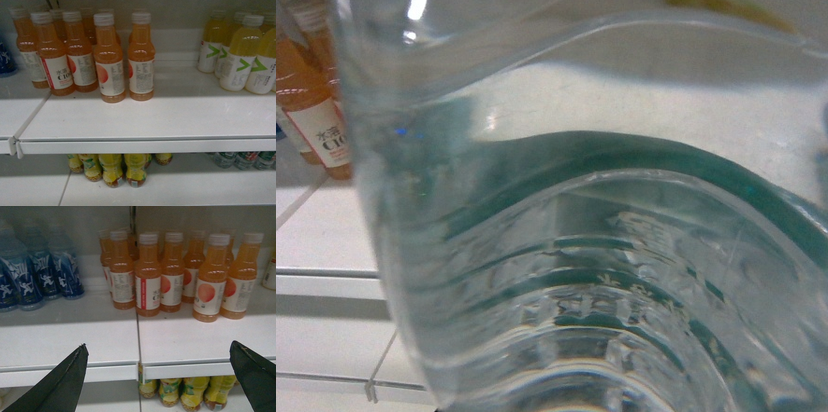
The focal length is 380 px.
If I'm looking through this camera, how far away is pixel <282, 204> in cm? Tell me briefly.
Somewhere near 47.7 centimetres.

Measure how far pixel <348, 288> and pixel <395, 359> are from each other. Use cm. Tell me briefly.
Roughly 28.7 centimetres in a straight line.

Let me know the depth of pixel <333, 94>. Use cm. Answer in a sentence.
The depth is 44.5 centimetres.

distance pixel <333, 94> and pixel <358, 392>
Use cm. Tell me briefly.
Looks like 47.1 centimetres.

